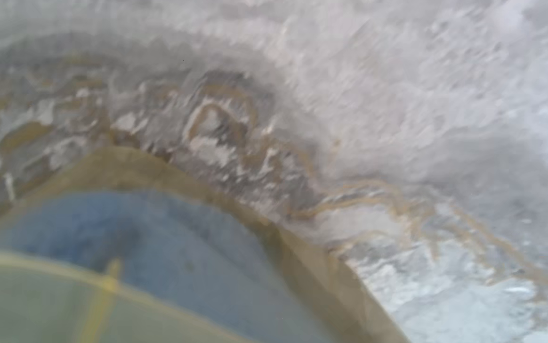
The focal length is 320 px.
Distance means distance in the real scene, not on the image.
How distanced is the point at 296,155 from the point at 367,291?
5.4cm

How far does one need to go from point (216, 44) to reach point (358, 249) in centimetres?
7.5

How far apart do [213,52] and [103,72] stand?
0.03 metres

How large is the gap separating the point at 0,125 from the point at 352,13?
0.10 meters

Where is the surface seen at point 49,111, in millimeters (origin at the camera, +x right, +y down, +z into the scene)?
(-59, -15, 77)

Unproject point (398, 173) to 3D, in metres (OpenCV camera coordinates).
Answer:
(0.038, 0.000, 0.102)

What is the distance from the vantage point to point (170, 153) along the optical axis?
8.7 cm

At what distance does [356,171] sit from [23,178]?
95mm

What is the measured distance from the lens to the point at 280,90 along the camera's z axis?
8.6 centimetres

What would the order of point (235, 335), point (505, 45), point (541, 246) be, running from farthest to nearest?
point (541, 246) > point (505, 45) > point (235, 335)

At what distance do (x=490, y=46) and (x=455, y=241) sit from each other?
0.06 meters

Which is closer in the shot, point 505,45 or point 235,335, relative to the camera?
point 235,335

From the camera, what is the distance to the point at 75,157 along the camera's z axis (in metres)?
0.08

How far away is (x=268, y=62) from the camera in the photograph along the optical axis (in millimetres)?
83

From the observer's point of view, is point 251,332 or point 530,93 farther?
point 530,93

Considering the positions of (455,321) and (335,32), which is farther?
(455,321)

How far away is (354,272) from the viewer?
11.2cm

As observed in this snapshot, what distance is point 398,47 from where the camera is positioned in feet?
0.29

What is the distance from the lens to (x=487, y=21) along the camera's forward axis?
3.55 inches

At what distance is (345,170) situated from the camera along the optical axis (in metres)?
0.10

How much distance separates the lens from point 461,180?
0.11 meters

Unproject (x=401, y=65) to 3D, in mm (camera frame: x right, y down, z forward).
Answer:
(35, -28, 90)

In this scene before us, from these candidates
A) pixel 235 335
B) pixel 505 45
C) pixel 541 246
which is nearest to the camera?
pixel 235 335
